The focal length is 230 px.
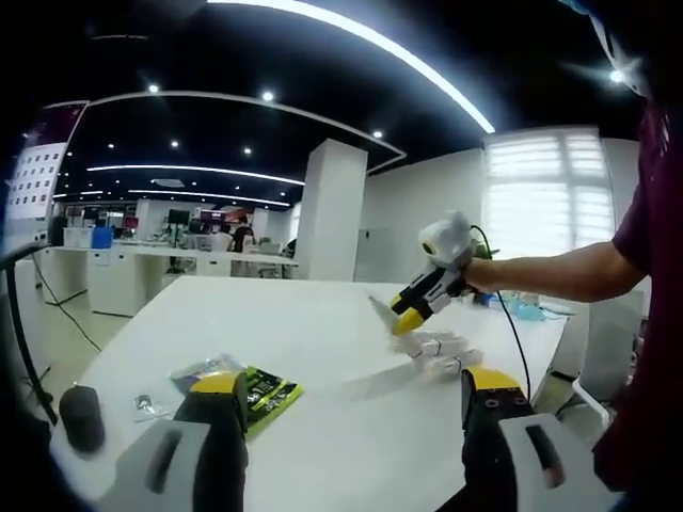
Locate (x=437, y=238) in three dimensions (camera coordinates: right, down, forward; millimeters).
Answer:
(126, -46, 312)

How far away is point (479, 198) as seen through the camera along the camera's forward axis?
2.368m

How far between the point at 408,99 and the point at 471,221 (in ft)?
5.493

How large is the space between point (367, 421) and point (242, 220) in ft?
17.200

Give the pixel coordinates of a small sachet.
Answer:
[144,405]

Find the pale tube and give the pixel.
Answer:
(379,308)

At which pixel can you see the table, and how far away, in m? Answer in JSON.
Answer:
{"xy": [321, 331], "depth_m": 0.491}

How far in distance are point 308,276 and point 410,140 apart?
252.2cm

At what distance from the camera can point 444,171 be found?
110.74 inches

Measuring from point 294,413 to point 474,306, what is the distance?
985 mm

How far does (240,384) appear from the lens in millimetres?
91

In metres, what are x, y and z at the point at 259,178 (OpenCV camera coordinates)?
(-2.223, -2.227, 4.889)

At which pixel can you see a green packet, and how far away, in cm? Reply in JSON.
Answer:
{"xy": [267, 390], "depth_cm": 23.4}

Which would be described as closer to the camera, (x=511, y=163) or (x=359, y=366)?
(x=359, y=366)

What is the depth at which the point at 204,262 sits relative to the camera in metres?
2.029

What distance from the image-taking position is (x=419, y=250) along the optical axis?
3.133m

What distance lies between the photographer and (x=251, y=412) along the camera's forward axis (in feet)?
0.615

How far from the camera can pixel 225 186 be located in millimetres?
5237

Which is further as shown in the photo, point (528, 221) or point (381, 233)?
point (381, 233)

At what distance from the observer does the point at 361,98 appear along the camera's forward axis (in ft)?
7.043

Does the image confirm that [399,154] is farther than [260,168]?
No
